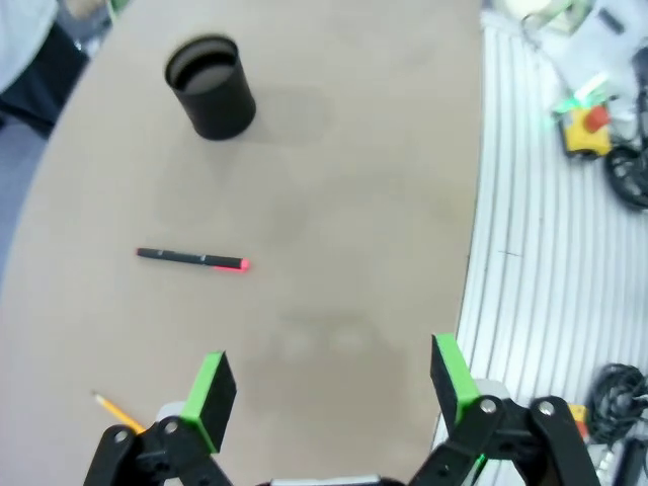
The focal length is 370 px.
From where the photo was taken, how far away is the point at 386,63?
0.44 m

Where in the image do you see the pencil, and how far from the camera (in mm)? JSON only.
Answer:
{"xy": [118, 411], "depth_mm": 349}

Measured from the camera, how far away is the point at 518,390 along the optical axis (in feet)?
1.57

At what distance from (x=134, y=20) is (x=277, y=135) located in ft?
1.21

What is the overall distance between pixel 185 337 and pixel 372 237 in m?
0.23

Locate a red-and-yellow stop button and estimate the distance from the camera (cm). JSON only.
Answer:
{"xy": [584, 119], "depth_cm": 49.5}

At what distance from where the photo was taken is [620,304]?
497mm

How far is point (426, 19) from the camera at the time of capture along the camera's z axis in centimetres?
45.7

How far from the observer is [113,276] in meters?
0.38

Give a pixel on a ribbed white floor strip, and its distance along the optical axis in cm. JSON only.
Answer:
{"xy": [547, 243], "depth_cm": 52.3}

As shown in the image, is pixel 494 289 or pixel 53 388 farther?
pixel 494 289

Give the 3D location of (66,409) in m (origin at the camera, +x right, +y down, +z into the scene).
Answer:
(-0.325, 0.199, 0.349)

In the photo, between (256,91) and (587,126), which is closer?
(256,91)

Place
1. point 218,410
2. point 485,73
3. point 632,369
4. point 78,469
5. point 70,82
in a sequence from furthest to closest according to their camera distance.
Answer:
point 70,82 > point 485,73 > point 632,369 > point 78,469 > point 218,410

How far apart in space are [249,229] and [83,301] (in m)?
0.23

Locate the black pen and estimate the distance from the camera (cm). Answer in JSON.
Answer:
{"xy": [192, 259], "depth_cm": 37.8}

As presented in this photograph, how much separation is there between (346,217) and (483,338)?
284mm

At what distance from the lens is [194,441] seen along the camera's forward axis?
0.291ft

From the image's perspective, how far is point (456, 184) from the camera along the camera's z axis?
15.83 inches

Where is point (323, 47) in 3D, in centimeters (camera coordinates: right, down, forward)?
(-0.3, -27.4, 44.5)

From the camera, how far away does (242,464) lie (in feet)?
1.12
